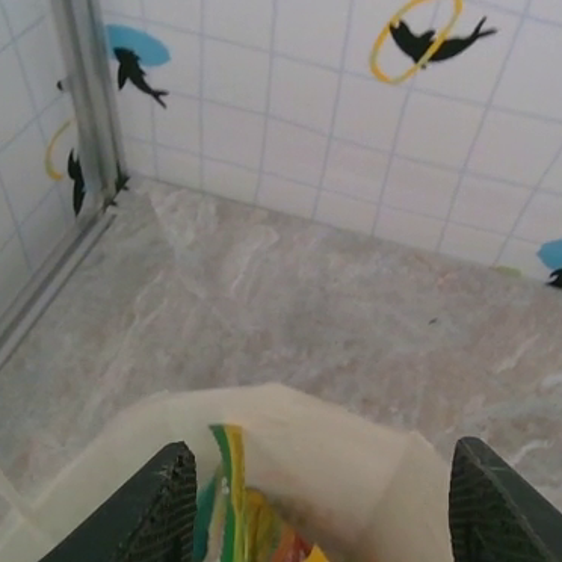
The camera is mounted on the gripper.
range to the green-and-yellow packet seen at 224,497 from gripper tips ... 189 millimetres.
